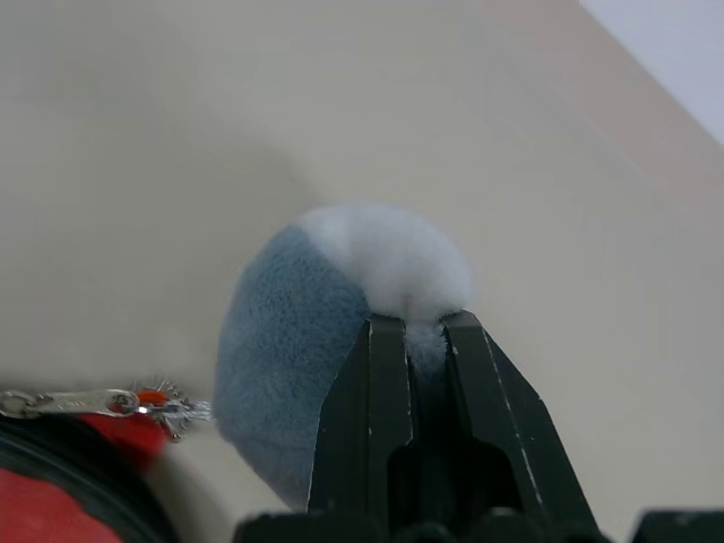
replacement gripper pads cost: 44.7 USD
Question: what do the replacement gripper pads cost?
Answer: 44.7 USD

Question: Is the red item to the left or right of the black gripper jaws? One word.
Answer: Left

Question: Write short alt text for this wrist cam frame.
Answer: Black gripper jaws closed on a fuzzy blue and white plush object, beside a red and black item with a metal zipper pull.

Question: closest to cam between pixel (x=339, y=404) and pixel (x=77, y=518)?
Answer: pixel (x=339, y=404)

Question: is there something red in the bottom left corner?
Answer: Yes, there is.

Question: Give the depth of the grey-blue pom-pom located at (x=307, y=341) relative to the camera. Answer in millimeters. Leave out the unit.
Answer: 96

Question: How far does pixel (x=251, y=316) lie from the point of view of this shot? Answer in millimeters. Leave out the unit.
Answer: 103

